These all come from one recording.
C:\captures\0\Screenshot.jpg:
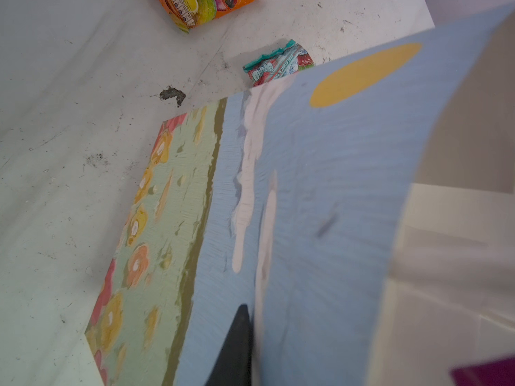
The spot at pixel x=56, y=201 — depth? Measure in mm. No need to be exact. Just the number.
273
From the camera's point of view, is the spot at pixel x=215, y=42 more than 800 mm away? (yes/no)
No.
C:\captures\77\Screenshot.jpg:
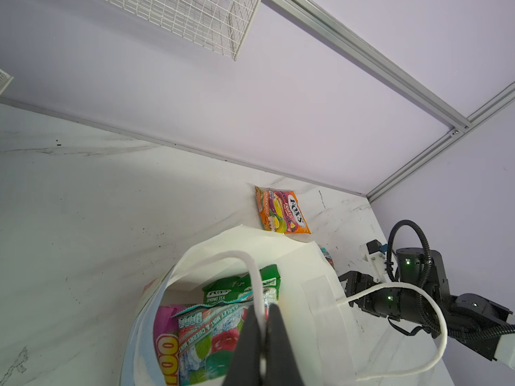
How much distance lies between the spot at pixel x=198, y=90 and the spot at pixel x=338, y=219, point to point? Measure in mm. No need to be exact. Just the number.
567
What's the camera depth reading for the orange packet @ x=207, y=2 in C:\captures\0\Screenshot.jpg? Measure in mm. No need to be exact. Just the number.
311
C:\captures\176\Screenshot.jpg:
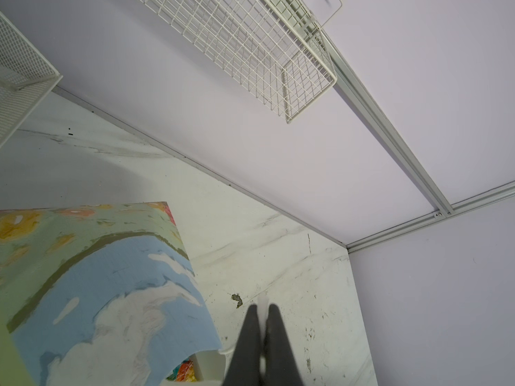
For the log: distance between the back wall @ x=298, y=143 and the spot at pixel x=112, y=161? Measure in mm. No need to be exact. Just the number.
406
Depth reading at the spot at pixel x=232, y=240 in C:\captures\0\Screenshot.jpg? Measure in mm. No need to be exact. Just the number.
112
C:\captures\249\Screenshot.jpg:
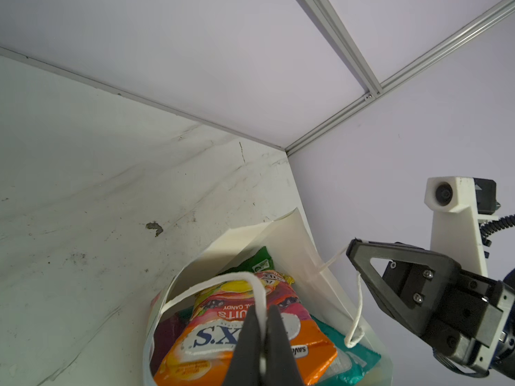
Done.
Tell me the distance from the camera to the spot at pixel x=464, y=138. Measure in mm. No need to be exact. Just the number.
643
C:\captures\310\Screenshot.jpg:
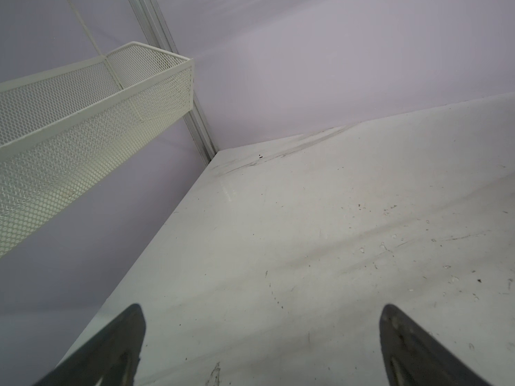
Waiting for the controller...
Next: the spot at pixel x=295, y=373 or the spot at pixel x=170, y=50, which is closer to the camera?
spot at pixel x=295, y=373
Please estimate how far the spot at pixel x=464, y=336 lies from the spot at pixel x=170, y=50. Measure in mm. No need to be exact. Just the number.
579
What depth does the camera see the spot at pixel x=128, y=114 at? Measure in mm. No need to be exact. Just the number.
227
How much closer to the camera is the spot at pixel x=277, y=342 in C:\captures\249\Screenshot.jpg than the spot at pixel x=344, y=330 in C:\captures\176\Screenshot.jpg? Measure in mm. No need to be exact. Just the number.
678
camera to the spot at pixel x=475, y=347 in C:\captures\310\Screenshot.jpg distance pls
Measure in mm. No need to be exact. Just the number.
144
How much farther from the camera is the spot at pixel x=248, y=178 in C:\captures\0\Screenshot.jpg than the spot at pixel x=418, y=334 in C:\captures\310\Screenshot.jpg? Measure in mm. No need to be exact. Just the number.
42
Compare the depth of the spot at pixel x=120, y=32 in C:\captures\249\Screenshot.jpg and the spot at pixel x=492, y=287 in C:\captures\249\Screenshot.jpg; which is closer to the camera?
spot at pixel x=492, y=287 in C:\captures\249\Screenshot.jpg
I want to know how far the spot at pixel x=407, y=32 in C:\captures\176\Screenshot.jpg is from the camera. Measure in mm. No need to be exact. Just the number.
382
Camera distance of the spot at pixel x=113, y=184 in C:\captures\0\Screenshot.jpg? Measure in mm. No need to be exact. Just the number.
292
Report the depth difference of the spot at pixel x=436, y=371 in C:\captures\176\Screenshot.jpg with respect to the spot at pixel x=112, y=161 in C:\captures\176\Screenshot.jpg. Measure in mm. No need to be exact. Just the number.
250
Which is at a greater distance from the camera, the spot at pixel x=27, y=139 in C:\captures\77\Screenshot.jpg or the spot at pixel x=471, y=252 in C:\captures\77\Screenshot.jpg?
spot at pixel x=471, y=252 in C:\captures\77\Screenshot.jpg
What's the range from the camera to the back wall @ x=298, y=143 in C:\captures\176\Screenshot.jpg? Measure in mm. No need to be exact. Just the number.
582
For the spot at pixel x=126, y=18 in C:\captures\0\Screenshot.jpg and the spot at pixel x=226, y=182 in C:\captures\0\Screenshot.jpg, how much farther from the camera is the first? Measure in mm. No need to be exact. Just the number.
170
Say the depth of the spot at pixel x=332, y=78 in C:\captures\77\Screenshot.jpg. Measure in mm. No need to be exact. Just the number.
545
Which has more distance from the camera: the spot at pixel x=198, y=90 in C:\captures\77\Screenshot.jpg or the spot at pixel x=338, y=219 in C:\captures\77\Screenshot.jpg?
spot at pixel x=338, y=219 in C:\captures\77\Screenshot.jpg
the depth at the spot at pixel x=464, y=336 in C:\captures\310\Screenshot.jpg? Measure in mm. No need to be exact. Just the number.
149
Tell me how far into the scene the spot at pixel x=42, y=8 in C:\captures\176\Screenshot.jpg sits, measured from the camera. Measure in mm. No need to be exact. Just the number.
370
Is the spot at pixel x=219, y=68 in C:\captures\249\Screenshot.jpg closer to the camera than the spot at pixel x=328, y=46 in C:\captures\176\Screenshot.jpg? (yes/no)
No.
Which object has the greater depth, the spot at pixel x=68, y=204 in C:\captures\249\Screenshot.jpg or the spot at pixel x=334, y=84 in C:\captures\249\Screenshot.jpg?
spot at pixel x=334, y=84 in C:\captures\249\Screenshot.jpg
